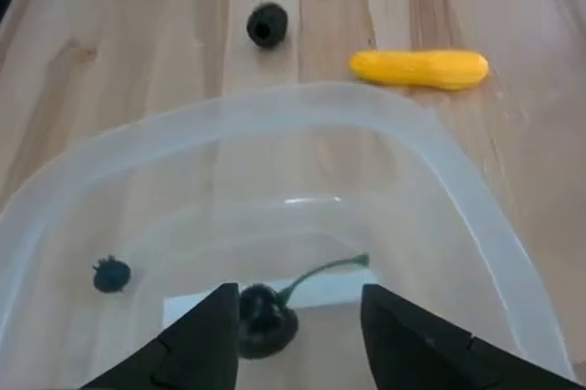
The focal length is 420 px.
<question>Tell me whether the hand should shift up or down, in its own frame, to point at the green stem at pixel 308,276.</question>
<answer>Down</answer>
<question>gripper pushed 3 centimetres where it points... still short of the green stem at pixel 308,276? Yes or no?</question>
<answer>Yes</answer>
